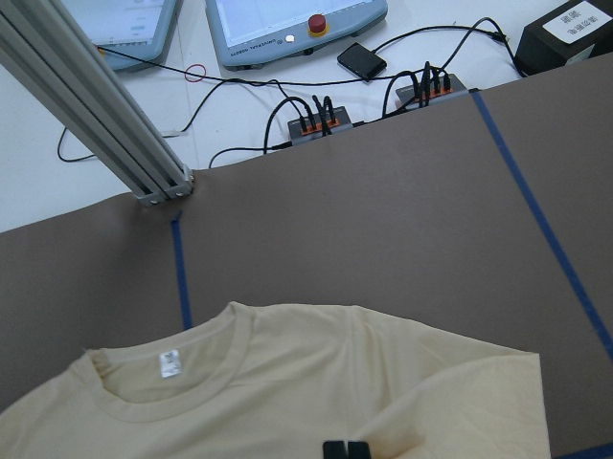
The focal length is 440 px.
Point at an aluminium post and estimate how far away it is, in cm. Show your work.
Position in the image: (105, 116)
Edges: (62, 122), (118, 79)
Size in the image = sqrt((118 - 62)^2 + (122 - 79)^2) = 71 px
Actual size ≈ 6.8 cm
Depth = focal length * actual size / size in the image = 440 * 6.8 / 71 = 42.1 cm
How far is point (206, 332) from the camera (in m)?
0.477
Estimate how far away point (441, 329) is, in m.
0.440
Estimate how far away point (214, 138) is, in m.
0.722
